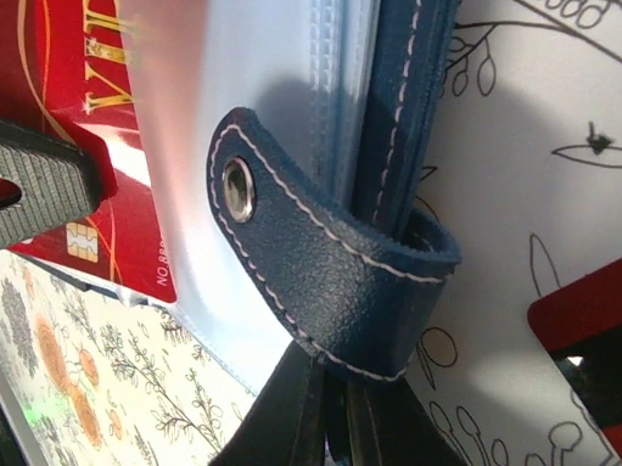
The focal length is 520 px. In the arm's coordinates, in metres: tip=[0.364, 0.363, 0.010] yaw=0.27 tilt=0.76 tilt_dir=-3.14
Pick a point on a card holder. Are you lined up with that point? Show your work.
Card holder: pixel (412, 65)
Where the gripper would land if lowered straight down: (358, 355)
Error right in the image ≈ 0.018 m
Error up in the image ≈ 0.054 m
Image right, in the arm's axes = (cos(yaw), sin(yaw)) = (cos(0.27), sin(0.27)) = (0.964, 0.267)
Image up, in the arm's axes = (-sin(yaw), cos(yaw)) = (-0.267, 0.964)
Move = error right · image right + error up · image up = 0.018 · (0.964, 0.267) + 0.054 · (-0.267, 0.964) = (0.003, 0.057) m
Goal = tip + move = (0.364, 0.363) + (0.003, 0.057) = (0.367, 0.420) m
Length of the move = √(0.003² + 0.057²) = 0.057 m
Lined up (within 0.02 m)? 0.057 ≥ 0.02, so no
